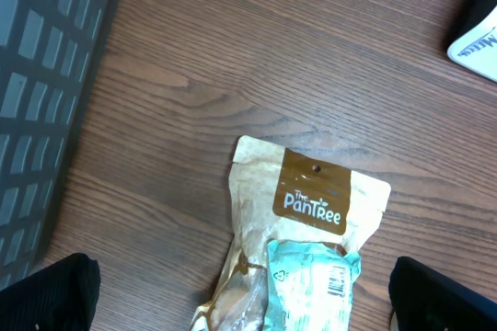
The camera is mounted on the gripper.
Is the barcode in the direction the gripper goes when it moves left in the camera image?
No
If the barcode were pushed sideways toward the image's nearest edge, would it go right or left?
Right
